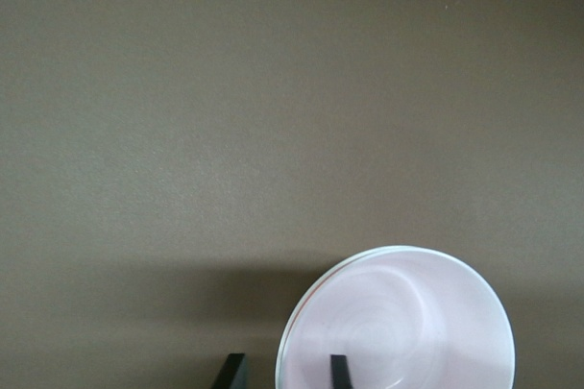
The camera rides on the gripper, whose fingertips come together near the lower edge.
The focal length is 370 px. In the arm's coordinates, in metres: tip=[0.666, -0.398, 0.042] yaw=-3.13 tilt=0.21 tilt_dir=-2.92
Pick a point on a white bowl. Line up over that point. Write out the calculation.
White bowl: pixel (419, 324)
Spot straight below the gripper: (284, 368)
Error right in the image ≈ 0.078 m
Error up in the image ≈ 0.009 m
Image right, in the arm's axes = (cos(yaw), sin(yaw)) = (cos(-3.13), sin(-3.13)) = (-1.000, -0.012)
Image up, in the arm's axes = (-sin(yaw), cos(yaw)) = (0.012, -1.000)
Move = error right × image right + error up × image up = 0.078 × (-1.000, -0.012) + 0.009 × (0.012, -1.000) = (-0.078, -0.010) m
Target = tip + move = (0.666, -0.398) + (-0.078, -0.010) = (0.588, -0.408) m
Length of the move = √((-0.078)² + (-0.010)²) = 0.079 m
Already lined up (within 0.02 m)? 0.079 ≥ 0.02, so no
